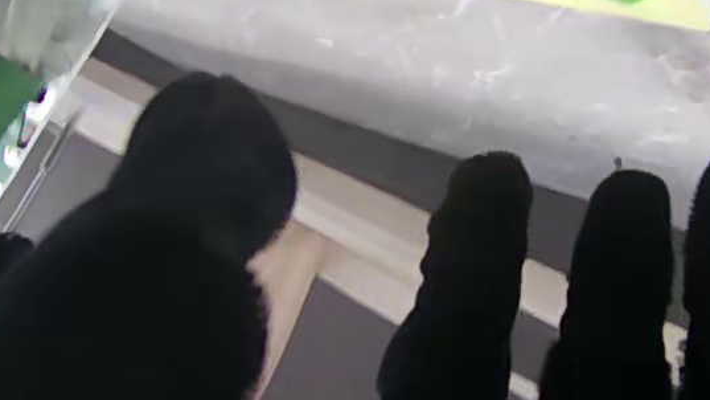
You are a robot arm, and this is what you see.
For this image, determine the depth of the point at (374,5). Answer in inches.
The camera is 13.4 inches from the point at (374,5).
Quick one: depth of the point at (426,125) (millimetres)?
Approximately 567 millimetres.
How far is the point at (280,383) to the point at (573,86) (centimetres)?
Roughly 49.7 centimetres in a straight line.
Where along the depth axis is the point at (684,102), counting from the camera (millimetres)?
Somewhere near 269 millimetres.
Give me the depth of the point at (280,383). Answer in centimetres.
Somewhere near 72.5 centimetres.
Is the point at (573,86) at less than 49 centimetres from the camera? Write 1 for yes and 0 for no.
1
